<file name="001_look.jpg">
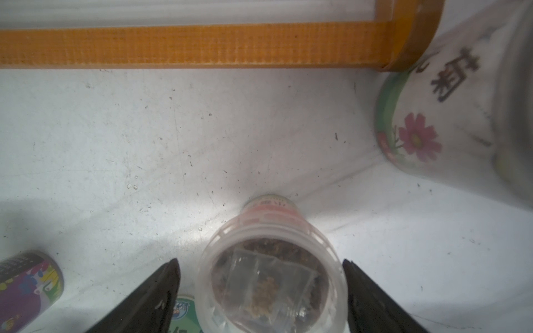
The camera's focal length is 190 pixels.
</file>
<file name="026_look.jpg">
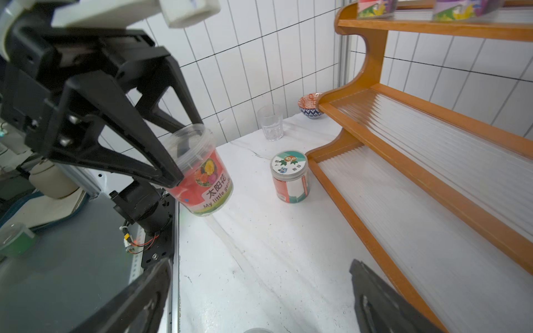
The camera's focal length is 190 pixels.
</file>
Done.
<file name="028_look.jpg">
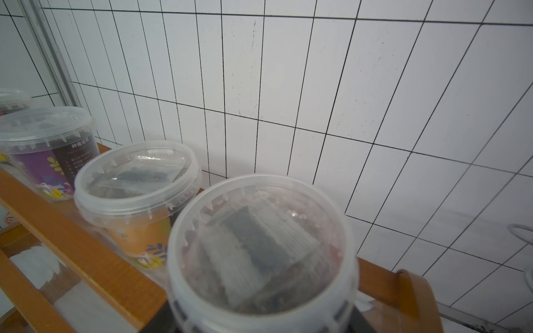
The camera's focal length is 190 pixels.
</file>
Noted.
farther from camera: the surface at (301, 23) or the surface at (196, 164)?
the surface at (301, 23)
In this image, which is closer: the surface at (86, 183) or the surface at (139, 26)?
The surface at (86, 183) is closer to the camera.
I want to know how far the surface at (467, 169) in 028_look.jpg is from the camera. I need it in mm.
Approximately 285 mm.
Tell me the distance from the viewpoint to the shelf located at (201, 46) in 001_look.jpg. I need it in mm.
I'd estimate 113 mm.
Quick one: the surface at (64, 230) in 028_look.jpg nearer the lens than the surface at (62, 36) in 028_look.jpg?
yes
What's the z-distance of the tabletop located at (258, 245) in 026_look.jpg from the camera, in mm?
The depth is 385 mm.
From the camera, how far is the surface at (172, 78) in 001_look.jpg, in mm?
Its depth is about 135 mm.
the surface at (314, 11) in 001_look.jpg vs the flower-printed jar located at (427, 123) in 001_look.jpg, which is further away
I think the surface at (314, 11) in 001_look.jpg.
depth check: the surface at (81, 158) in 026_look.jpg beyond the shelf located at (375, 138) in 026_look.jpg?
no
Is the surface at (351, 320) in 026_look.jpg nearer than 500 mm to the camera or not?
yes
